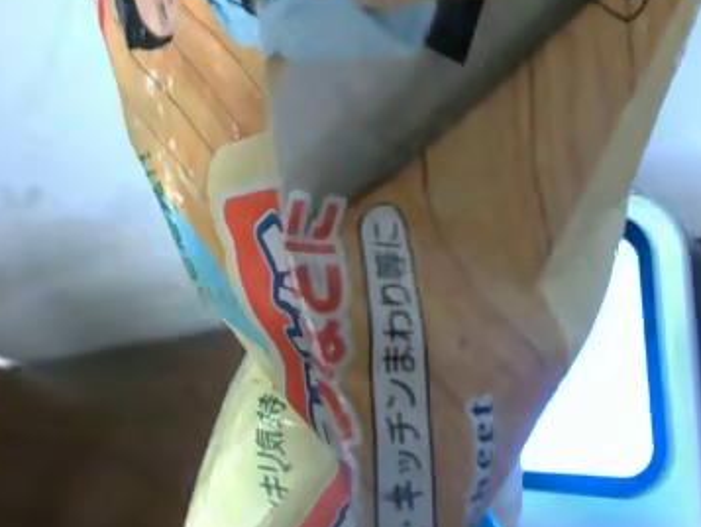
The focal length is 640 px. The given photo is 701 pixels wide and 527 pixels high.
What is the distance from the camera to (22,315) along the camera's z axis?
622 mm

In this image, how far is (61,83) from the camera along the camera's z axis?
0.272m

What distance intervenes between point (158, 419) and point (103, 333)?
13.2 cm

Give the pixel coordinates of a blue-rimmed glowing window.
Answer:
(627, 419)

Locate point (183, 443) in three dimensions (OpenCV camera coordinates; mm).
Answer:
(-122, 134, 485)

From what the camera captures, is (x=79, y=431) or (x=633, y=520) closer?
(x=633, y=520)

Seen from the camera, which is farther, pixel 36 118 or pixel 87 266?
pixel 87 266

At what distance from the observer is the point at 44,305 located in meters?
0.576

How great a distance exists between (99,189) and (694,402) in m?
0.304

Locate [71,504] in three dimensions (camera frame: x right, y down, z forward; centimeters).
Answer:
(-23.9, 20.9, 57.2)

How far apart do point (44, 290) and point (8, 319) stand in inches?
5.19

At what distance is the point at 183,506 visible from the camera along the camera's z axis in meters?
0.452

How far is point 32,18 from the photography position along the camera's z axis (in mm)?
239

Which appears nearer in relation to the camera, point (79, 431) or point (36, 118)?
point (36, 118)

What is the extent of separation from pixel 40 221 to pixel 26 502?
347 millimetres

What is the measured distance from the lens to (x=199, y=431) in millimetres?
476

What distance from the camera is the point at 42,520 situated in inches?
23.42

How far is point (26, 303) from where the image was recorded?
0.586m
